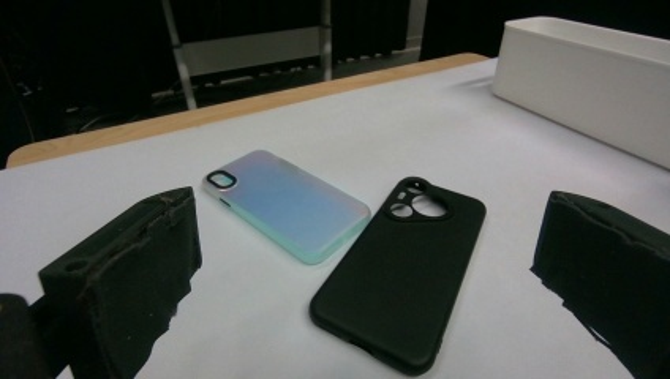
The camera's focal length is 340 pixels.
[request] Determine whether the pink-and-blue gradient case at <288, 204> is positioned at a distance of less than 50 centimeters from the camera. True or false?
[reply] True.
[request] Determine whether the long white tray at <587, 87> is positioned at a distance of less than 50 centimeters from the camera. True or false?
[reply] True.
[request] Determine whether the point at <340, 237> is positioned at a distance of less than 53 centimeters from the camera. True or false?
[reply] True.
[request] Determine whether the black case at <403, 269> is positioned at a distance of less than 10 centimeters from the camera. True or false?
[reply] False.
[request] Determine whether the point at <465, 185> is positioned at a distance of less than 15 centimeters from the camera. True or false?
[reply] False.
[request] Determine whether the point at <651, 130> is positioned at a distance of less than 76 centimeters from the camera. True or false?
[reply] True.
